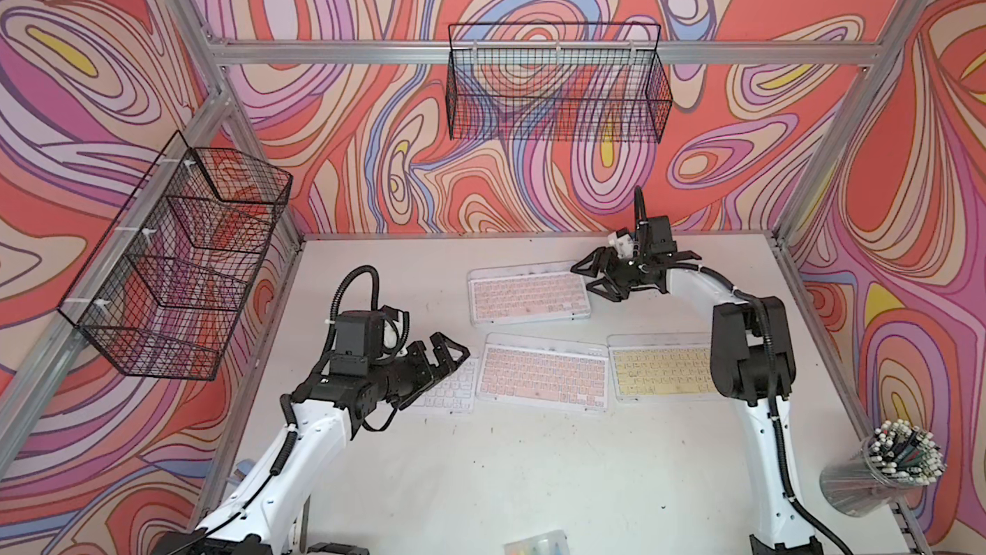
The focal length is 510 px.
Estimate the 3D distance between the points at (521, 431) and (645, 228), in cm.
43.0
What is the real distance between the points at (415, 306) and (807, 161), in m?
0.91
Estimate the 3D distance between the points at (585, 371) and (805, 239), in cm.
63.5
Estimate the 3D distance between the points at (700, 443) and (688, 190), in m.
0.57
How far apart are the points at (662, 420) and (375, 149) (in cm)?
79.6
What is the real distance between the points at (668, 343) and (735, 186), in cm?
42.0
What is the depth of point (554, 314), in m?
1.07
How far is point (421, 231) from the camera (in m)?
1.25
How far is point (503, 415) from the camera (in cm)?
94.3
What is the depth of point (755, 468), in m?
0.68
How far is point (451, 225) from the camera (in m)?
1.25
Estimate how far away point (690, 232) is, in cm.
125.4
